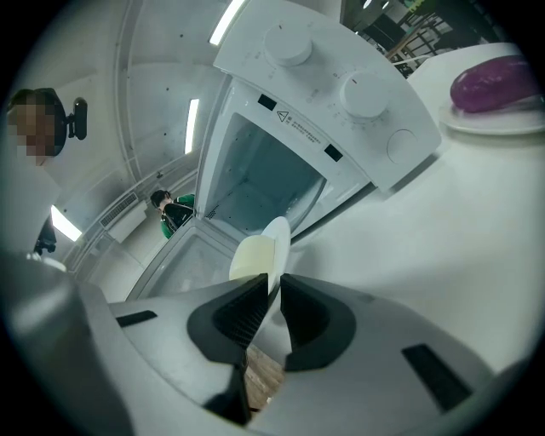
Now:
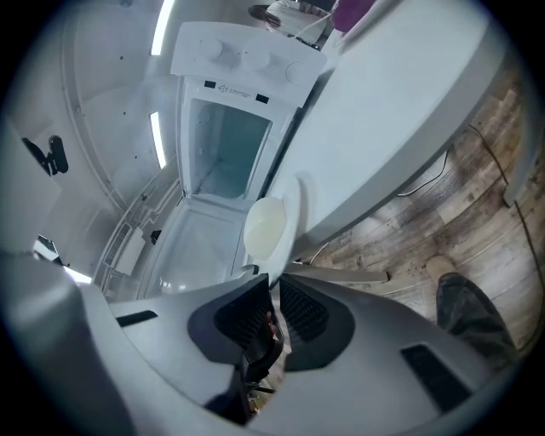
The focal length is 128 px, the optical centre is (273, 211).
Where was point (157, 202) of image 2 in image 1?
[170, 183]
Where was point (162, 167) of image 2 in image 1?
[186, 152]
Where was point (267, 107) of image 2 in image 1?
[334, 166]
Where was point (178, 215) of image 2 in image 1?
[181, 238]
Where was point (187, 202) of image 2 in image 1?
[196, 225]
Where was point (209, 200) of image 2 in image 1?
[220, 229]
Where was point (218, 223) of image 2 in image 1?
[223, 260]
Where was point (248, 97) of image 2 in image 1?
[315, 143]
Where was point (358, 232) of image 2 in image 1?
hidden
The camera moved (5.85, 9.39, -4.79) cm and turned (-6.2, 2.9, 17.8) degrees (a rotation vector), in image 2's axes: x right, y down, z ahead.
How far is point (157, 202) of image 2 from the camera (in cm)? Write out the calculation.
Same point in image 1: (170, 183)
Lens distortion: too large to triangulate
Depth ~ 255.1 cm
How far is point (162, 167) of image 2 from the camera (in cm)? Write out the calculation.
Same point in image 1: (186, 152)
Lens distortion: too large to triangulate
Depth ~ 235.9 cm
